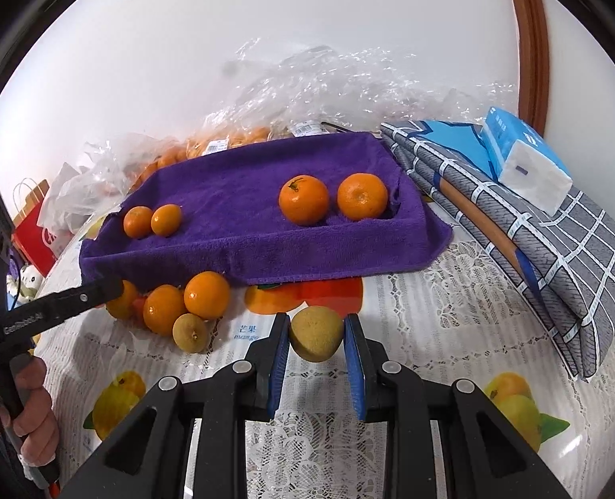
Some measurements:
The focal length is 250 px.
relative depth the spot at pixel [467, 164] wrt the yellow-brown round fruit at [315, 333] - 9 cm
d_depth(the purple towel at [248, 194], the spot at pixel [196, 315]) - 13 cm
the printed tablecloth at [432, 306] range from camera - 14 cm
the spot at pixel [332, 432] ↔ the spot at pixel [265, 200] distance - 22 cm
